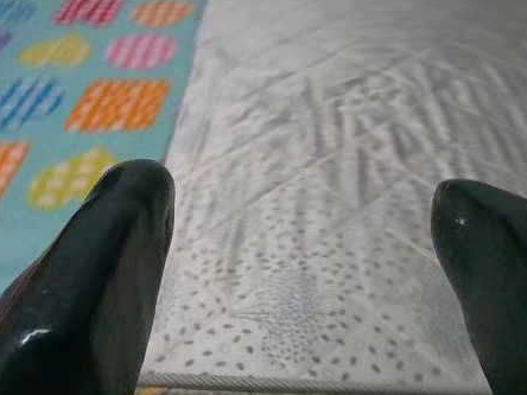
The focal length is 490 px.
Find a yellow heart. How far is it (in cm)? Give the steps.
Position in the image: (68, 50)
Edge pixels: (23, 51), (89, 51)
Size in the image = 89 - 23 = 66 px
Actual size ≈ 12.0 cm
Distance from the camera = focal length * actual size / size in the image = 490 * 12.0 / 66 = 89.1 cm
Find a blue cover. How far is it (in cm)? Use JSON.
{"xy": [57, 82], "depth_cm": 79.6}
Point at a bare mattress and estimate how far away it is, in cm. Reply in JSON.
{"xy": [368, 72], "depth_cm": 82.9}
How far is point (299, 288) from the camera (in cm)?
49.8
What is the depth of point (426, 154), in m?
0.664
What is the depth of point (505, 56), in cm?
88.1
